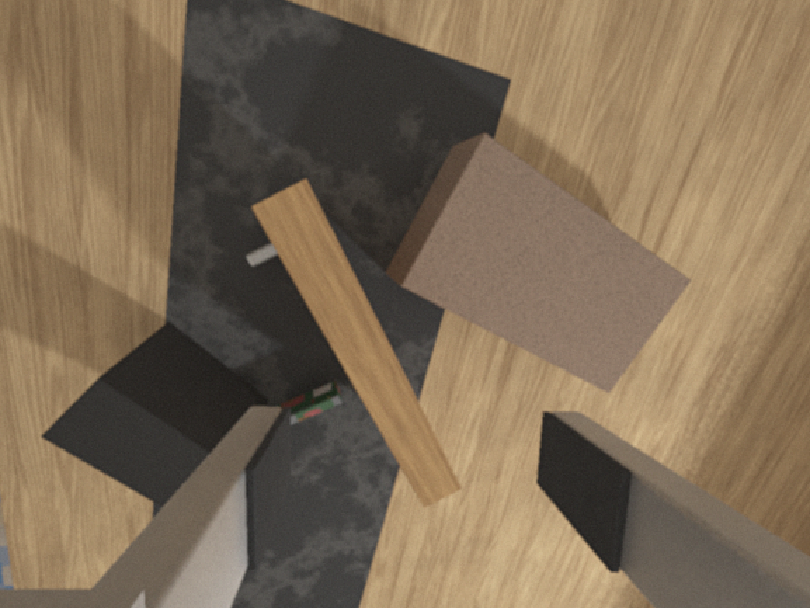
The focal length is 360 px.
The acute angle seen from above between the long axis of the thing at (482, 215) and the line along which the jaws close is 27 deg.
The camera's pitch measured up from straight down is 21 deg.
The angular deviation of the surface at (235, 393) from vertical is 0 deg.
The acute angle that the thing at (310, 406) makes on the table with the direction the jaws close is 23 deg.
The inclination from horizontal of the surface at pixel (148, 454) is 0 deg.
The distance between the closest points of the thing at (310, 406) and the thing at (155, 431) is 8 mm.
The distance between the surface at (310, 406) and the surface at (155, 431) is 116 mm.
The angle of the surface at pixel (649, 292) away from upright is 90 deg.
